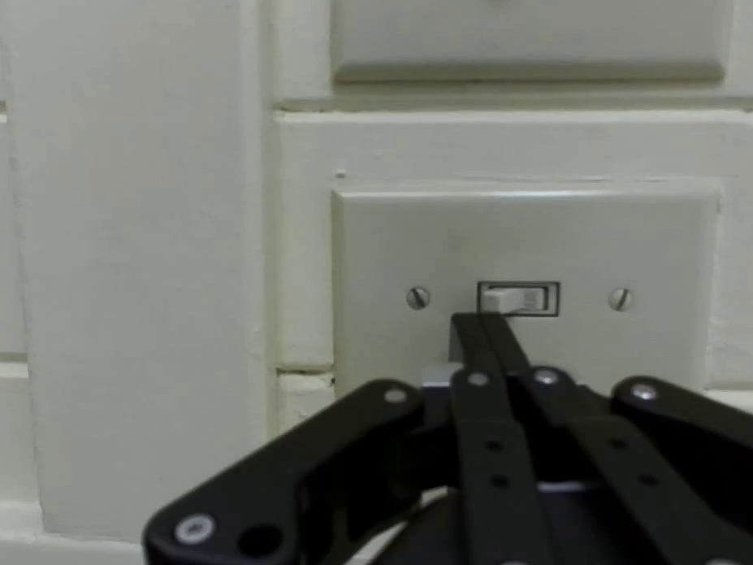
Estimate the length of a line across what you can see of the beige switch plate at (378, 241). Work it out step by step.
Physical size ≈ 11.0 cm
Opposite edges: (334, 289), (711, 284)
Size in the image = √((711 - 334)² + (289 - 284)²) = 377 px
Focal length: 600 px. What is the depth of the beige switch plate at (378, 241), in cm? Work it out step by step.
Depth = focal length × physical size / size in the image = 600 × 11.0 / 377 = 17.5 cm
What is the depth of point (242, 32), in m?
0.163
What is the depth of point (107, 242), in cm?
17.5
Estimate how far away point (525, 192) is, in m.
0.174
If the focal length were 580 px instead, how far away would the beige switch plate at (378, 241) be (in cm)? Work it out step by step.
Depth = focal length × physical size / size in the image = 580 × 11.0 / 377 = 16.9 cm
